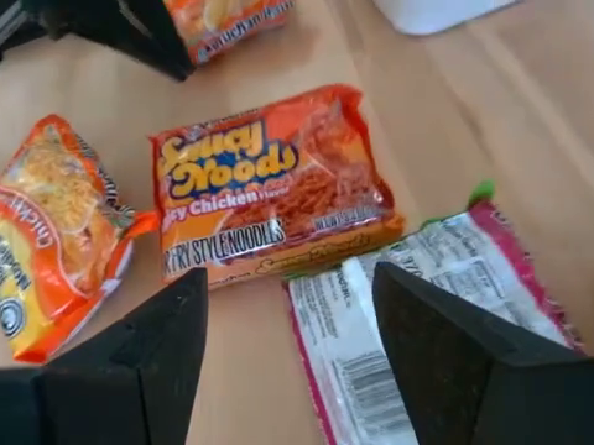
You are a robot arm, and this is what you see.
Input: A lid slides in horizontally and hides the orange packet at (48, 247) only after hiding the orange-red packet at (272, 179). From which side of the image does it enter: right or left?
Output: Right.
Input: Which piece, left or right, would the silvery-backed packet at (338, 334) land in if the picture were sliced top to bottom at a point between the orange packet at (48, 247) and the silvery-backed packet at (338, 334)?
Output: Right.
